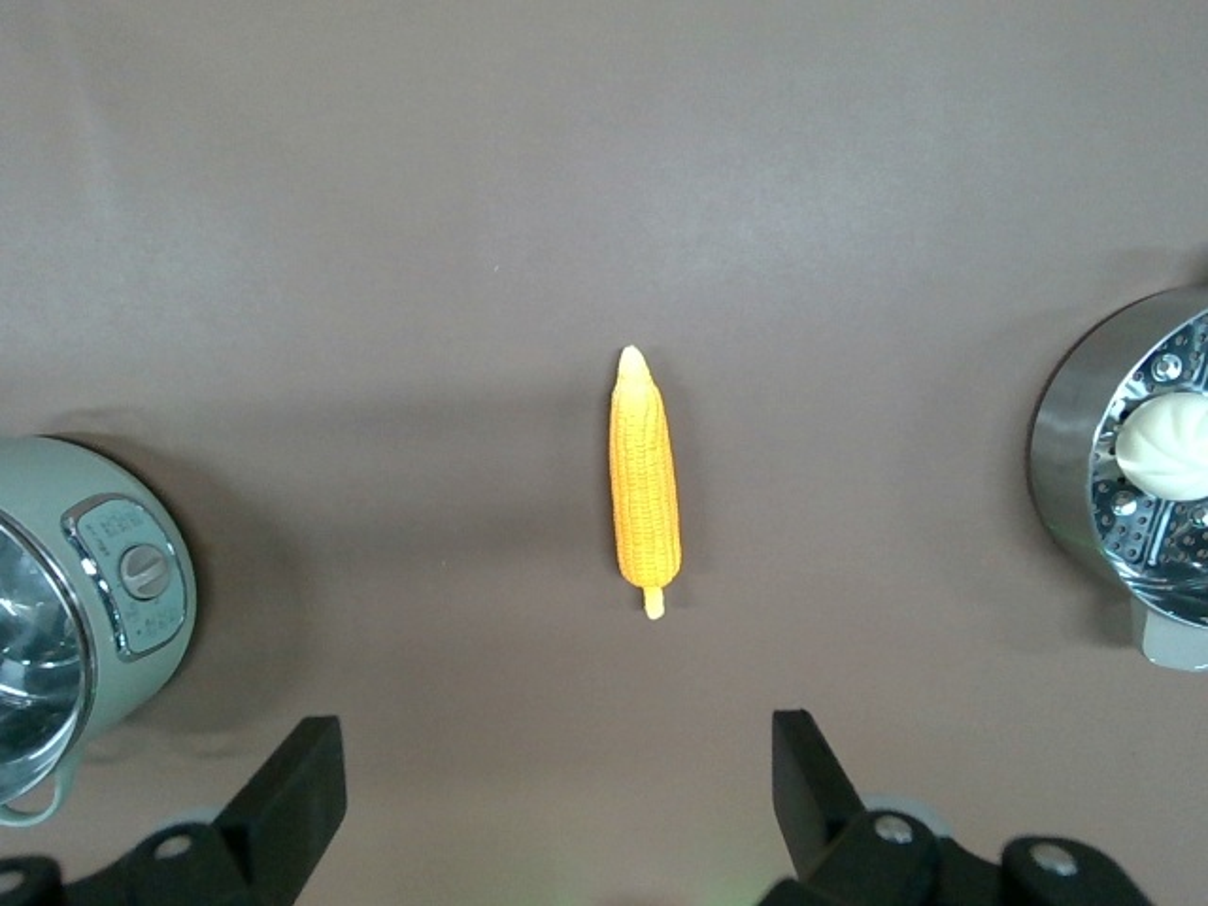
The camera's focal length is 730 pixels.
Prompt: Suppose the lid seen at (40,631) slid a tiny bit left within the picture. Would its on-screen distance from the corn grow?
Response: yes

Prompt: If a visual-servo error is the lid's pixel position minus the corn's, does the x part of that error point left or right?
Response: left

